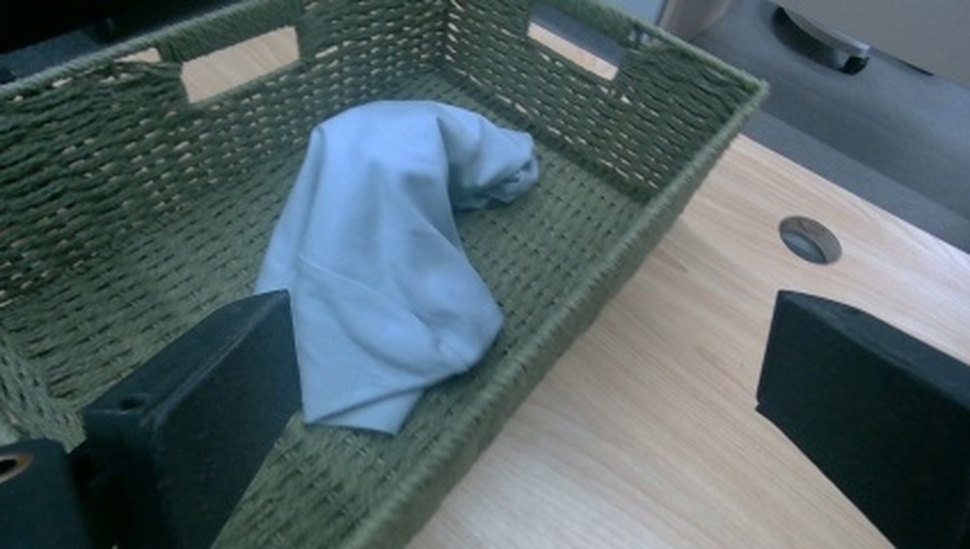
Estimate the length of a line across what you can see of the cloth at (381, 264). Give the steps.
Physical span ≈ 12.3 cm
Edges: (272, 238), (486, 289)
Span in pixels = √((486 - 272)² + (289 - 238)²) = 220 px
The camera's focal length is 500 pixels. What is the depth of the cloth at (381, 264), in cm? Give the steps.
Depth = focal length × physical span / span in pixels = 500 × 12.3 / 220 = 28.0 cm
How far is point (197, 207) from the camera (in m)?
0.34
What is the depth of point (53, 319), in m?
0.28
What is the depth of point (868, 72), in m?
1.74
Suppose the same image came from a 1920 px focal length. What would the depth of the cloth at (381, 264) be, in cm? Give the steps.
Depth = focal length × physical span / span in pixels = 1920 × 12.3 / 220 = 107.3 cm
